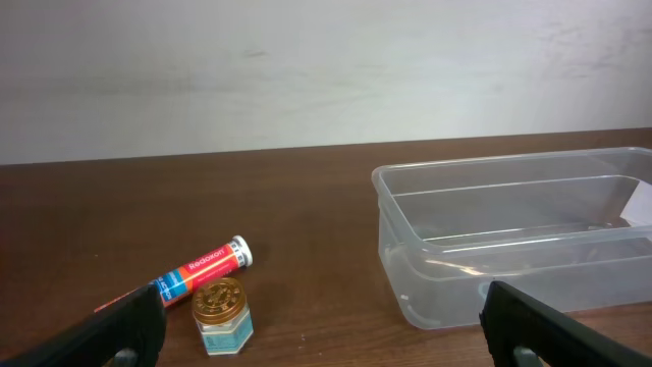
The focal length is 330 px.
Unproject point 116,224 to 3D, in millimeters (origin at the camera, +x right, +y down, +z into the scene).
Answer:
(-271, 52, 422)

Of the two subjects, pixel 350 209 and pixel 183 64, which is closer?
pixel 350 209

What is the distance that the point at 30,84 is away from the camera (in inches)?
20.51

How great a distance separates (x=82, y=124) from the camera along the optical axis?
1.841ft

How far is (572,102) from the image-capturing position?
64.4 centimetres

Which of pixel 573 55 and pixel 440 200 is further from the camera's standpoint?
pixel 573 55

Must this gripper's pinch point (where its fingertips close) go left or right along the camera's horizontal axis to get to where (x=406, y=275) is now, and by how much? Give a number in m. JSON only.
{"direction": "right", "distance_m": 0.063}

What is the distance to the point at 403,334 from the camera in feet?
0.911

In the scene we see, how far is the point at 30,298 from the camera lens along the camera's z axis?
320 mm

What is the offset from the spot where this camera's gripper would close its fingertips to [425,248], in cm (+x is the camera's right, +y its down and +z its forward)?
(6.8, 1.0, 13.0)

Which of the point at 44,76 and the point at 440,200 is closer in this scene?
the point at 440,200

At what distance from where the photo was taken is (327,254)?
0.367 m

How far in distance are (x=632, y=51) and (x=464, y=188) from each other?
55.0cm

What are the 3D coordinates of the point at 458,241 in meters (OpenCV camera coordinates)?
(0.150, 0.065, 0.376)

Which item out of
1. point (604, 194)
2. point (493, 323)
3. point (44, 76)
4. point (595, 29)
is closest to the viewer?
point (493, 323)

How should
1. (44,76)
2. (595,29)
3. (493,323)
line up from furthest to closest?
(595,29), (44,76), (493,323)

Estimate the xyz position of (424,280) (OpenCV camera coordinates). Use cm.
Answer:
(7.1, 7.0, 24.1)

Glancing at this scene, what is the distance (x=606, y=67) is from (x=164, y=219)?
0.808m

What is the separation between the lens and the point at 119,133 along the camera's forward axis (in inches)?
22.65

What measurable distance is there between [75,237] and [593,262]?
53.4 cm

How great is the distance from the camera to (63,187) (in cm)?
51.0

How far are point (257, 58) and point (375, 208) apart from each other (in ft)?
1.032

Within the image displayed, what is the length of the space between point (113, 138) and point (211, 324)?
48.2cm

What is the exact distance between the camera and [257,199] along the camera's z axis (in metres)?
0.471

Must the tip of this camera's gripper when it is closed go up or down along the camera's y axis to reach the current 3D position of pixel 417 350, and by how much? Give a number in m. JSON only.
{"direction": "down", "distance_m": 0.100}

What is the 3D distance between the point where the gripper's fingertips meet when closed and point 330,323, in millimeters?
213

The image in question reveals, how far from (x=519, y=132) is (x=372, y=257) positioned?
489 mm
